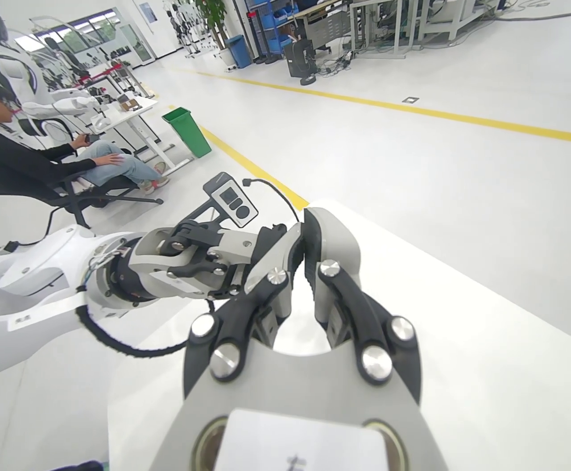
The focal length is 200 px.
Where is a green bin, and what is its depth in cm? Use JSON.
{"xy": [186, 130], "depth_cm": 210.4}
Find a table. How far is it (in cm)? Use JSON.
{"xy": [446, 312], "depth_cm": 31.4}
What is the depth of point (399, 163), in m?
1.52
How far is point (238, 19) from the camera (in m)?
4.04
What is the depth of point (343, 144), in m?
1.84
